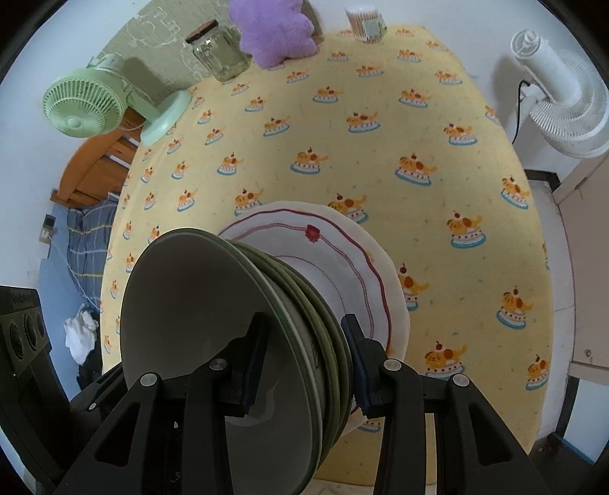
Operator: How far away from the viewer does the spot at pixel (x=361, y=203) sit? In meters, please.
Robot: That's 0.213 meters.
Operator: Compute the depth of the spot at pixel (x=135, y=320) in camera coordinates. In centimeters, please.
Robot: Close to 10.9 centimeters.
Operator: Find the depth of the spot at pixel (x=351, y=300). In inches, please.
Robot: About 6.1 inches from the camera.
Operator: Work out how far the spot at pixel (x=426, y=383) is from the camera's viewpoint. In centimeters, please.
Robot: Looks like 7.0 centimeters.
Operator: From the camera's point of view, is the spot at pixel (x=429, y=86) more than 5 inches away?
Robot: yep
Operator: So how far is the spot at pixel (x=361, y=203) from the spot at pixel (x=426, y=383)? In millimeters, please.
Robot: Roughly 175 millimeters in a straight line.
